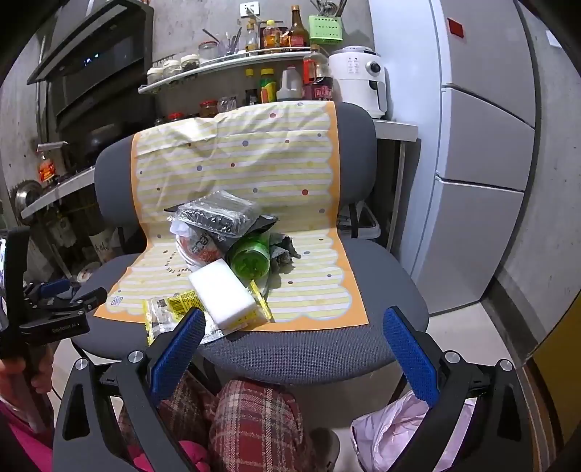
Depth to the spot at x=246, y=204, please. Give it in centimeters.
43.2
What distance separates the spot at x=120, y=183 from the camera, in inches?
20.2
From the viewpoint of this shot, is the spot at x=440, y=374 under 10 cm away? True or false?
True
